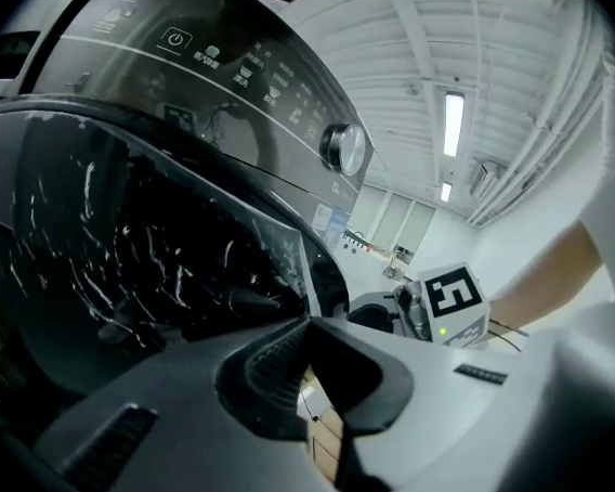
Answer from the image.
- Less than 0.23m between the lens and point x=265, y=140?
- Yes
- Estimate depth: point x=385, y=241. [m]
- About 5.43m
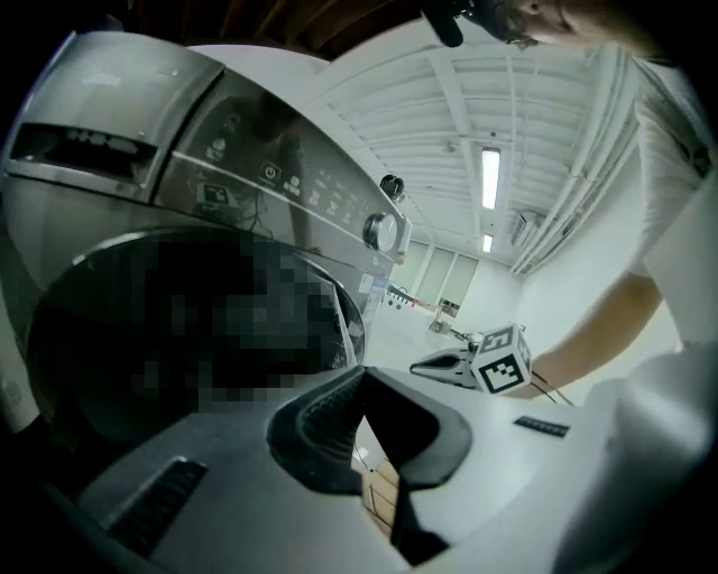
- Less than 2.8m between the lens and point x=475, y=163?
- Yes
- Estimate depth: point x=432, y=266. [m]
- About 5.76m
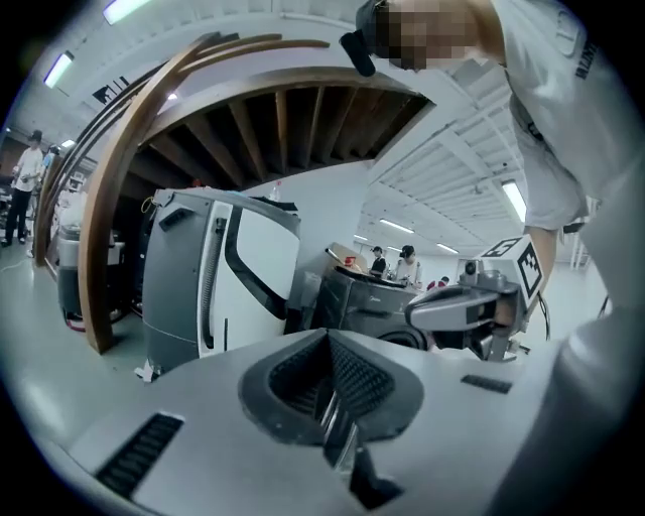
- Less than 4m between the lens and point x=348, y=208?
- Yes
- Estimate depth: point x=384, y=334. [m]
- About 0.58m
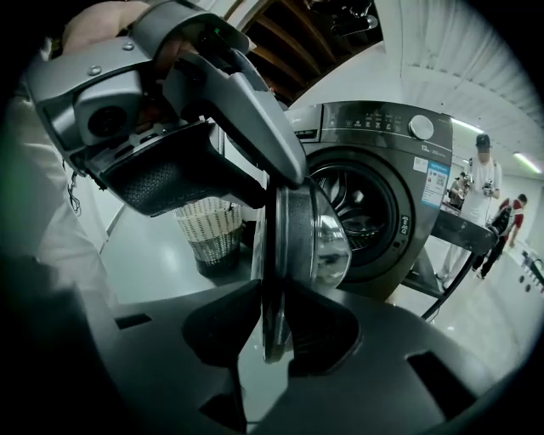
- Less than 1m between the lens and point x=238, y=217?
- Yes
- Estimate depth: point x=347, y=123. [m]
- About 0.29m
